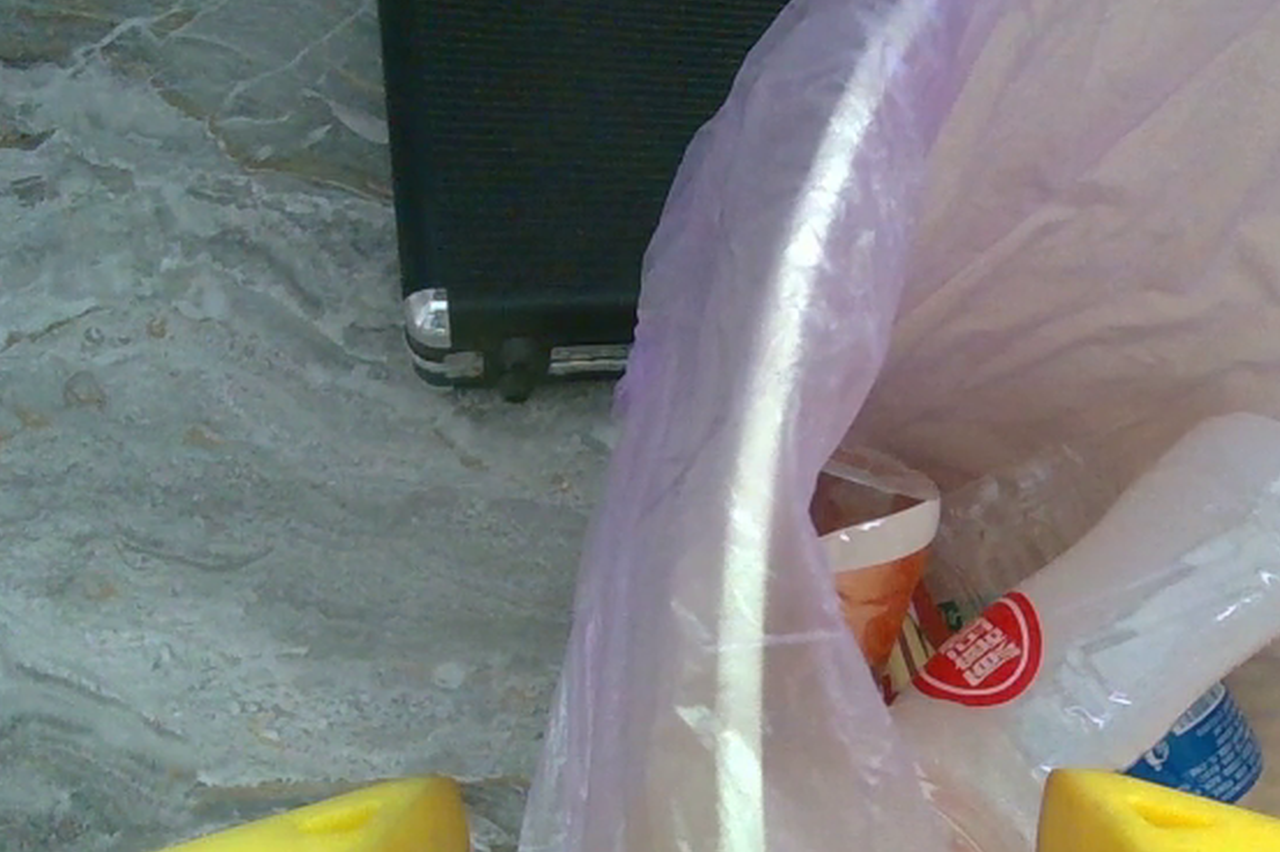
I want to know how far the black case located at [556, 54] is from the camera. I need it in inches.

approx. 13.7 in

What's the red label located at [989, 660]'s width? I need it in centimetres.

approx. 3.0 cm

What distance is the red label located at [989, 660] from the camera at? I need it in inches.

approx. 8.9 in

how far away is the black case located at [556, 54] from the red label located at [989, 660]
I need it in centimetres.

approx. 27.5 cm

